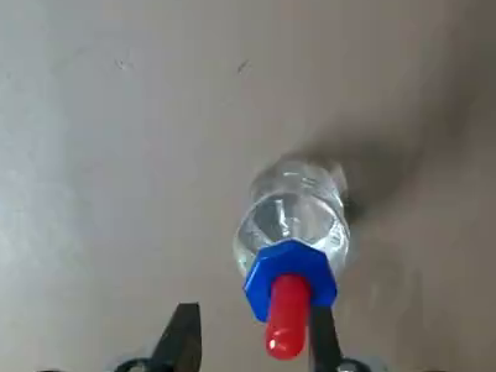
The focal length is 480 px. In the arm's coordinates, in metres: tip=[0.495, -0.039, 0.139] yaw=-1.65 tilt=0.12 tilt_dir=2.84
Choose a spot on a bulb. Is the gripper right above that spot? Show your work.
Bulb: at (286, 314)
Spot straight below the gripper: (262, 284)
Error right in the picture ≈ 0.010 m
Error up in the picture ≈ 0.000 m
Picture right, in the arm's axes = (cos(yaw), sin(yaw)) = (cos(-1.65), sin(-1.65)) = (-0.079, -0.997)
Picture up, in the arm's axes = (-sin(yaw), cos(yaw)) = (0.997, -0.079)
Move = error right · picture right + error up · picture up = 0.010 · (-0.079, -0.997) + 0.000 · (0.997, -0.079) = (-0.001, -0.010) m
New position = tip + move = (0.495, -0.039) + (-0.001, -0.010) = (0.494, -0.049) m
Distance to move = √((-0.001)² + (-0.010)²) = 0.010 m
Lined up (within 0.02 m)? 0.010 < 0.02, so yes
